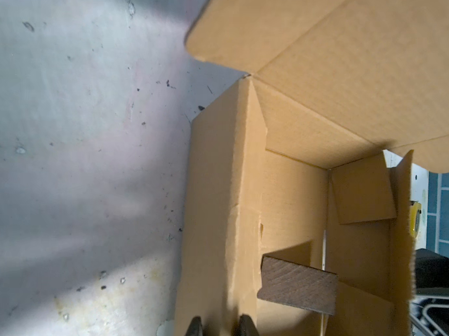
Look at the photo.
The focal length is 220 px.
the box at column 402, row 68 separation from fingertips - 11 centimeters
